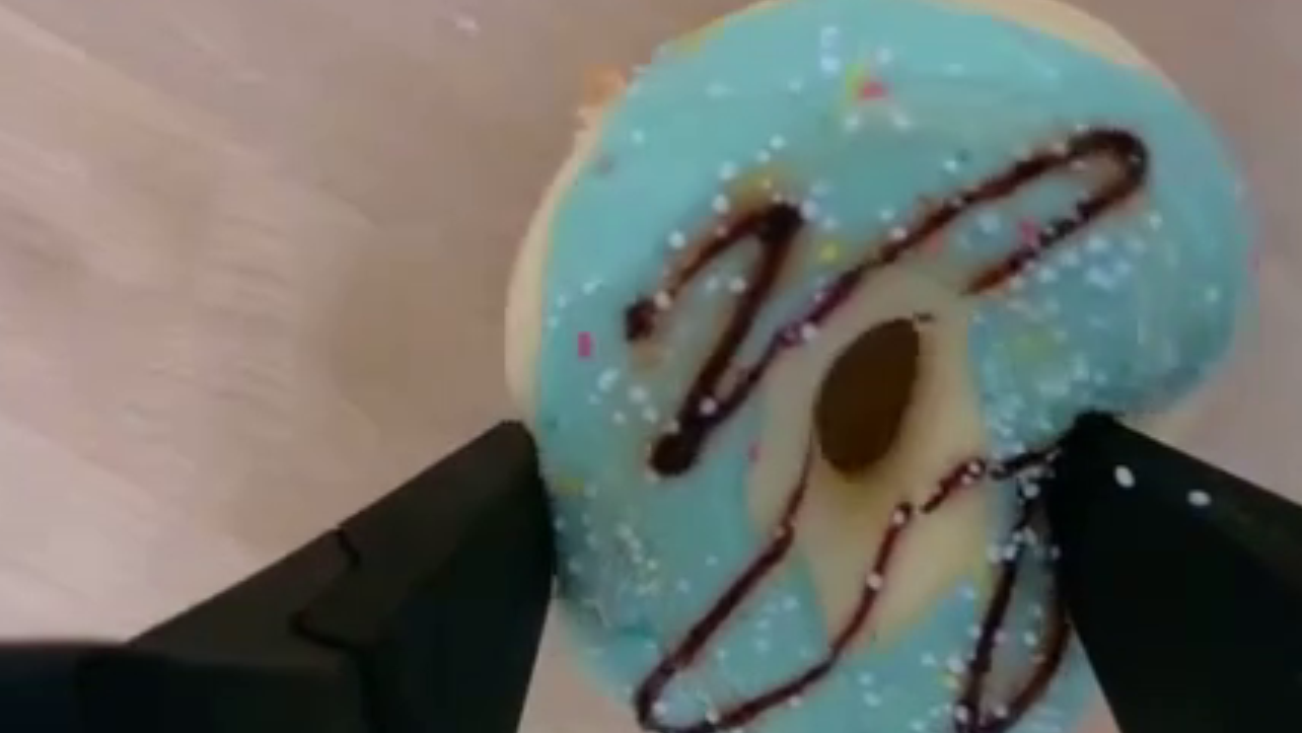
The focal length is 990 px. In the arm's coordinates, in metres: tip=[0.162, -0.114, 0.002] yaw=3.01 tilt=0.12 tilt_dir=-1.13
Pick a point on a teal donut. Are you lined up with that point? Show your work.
Teal donut: pixel (883, 360)
Where the gripper would land: (802, 445)
Error right in the image ≈ 0.007 m
Error up in the image ≈ 0.015 m
Image right, in the arm's axes = (cos(yaw), sin(yaw)) = (cos(3.01), sin(3.01)) = (-0.991, 0.131)
Image up, in the arm's axes = (-sin(yaw), cos(yaw)) = (-0.131, -0.991)
Move = error right · image right + error up · image up = 0.007 · (-0.991, 0.131) + 0.015 · (-0.131, -0.991) = (-0.009, -0.014) m
New position = tip + move = (0.162, -0.114) + (-0.009, -0.014) = (0.153, -0.128) m
Length of the move = √((-0.009)² + (-0.014)²) = 0.017 m
Lined up (within 0.02 m)? 0.017 < 0.02, so yes
